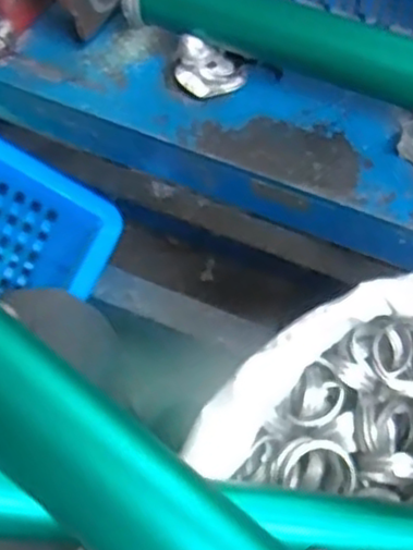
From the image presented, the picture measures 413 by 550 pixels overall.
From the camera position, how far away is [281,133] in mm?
606

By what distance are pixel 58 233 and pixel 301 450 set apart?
1.285 ft

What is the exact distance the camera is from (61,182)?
0.763 metres

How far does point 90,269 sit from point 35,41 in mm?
218

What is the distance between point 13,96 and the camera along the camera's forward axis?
66.8 cm

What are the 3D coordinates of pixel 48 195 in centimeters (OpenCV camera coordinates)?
(-15.4, -7.9, 77.0)

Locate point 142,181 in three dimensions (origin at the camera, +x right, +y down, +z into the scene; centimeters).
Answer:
(-8.3, -12.5, 101.4)

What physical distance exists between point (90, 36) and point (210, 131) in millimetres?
148

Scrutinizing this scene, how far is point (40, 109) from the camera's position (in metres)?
0.664

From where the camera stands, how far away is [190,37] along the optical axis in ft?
1.981

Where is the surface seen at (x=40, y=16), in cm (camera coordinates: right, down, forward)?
(-14.3, -22.8, 68.2)

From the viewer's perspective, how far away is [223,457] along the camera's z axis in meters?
0.554

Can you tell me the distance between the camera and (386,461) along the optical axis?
57.8 cm

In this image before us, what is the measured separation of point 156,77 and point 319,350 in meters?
0.272

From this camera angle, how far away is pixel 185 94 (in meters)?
0.636

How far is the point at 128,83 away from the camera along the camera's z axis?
0.648 meters

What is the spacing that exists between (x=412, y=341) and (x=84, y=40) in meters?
0.386
